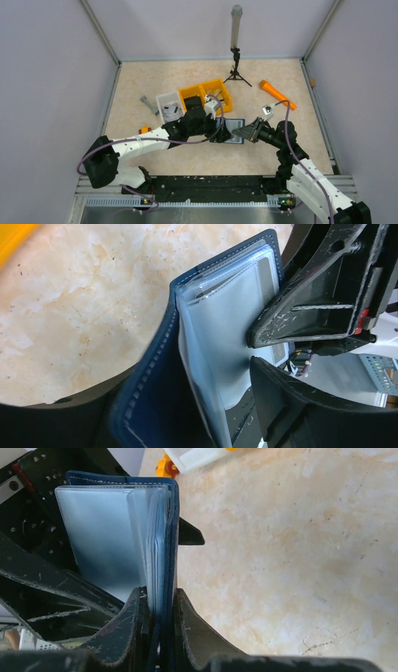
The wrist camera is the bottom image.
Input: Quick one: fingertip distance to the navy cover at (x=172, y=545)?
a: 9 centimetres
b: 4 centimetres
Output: b
